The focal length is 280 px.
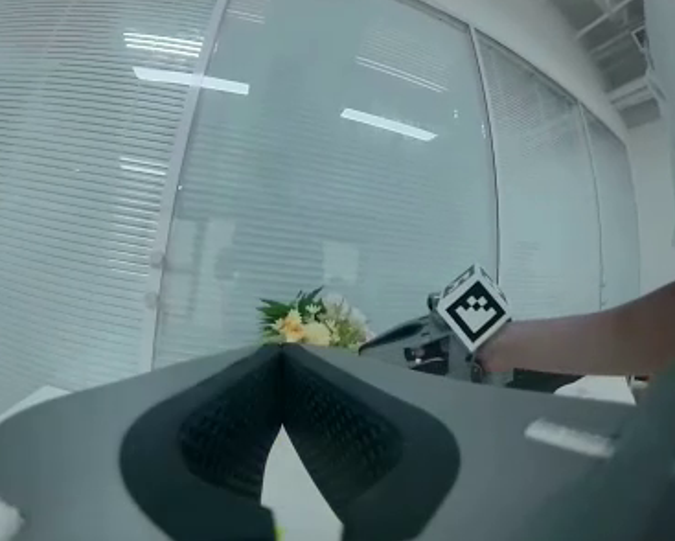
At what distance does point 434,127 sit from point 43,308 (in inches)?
49.93

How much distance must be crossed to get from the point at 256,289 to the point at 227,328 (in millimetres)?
117

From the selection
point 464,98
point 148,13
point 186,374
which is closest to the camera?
point 186,374

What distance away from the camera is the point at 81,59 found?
1.390ft

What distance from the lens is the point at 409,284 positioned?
827 mm

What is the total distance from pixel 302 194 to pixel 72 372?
73.9cm

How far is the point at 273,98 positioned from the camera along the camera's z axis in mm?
650

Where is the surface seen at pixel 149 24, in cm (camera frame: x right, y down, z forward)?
(-53.7, -70.7, 49.0)

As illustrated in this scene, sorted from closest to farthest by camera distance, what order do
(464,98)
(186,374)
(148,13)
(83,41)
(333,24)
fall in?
(186,374)
(83,41)
(148,13)
(333,24)
(464,98)

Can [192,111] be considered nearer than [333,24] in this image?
Yes

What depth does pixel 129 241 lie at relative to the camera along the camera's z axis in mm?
534

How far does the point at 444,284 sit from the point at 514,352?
0.580 meters

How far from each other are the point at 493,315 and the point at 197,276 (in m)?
0.583

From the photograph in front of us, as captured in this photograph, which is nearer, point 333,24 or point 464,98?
point 333,24

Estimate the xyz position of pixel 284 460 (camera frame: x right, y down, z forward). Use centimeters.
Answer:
(-9.4, 39.3, 52.9)

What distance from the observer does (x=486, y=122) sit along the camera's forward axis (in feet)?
3.204

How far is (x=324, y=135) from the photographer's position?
71.2 cm

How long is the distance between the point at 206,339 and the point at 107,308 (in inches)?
9.75

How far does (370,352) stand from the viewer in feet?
1.251

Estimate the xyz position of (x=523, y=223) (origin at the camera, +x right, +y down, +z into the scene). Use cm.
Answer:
(76.1, -15.9, 105.2)

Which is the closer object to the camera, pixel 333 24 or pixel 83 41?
pixel 83 41

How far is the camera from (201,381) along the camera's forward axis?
81 mm

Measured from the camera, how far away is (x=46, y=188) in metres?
0.436
